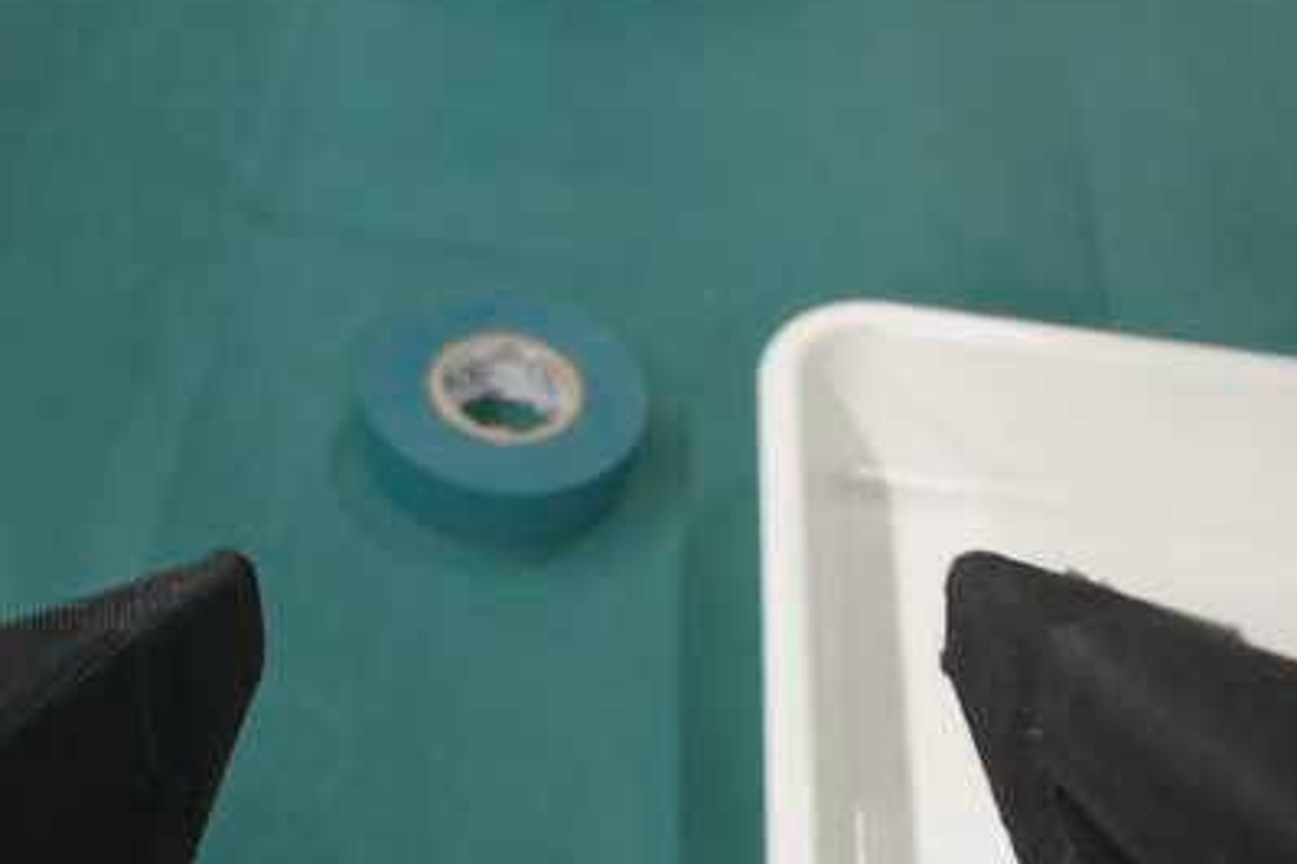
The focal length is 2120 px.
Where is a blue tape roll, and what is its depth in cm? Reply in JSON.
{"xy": [503, 402], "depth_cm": 52.4}
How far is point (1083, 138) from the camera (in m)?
0.648
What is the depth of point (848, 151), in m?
0.625
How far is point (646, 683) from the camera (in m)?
0.478
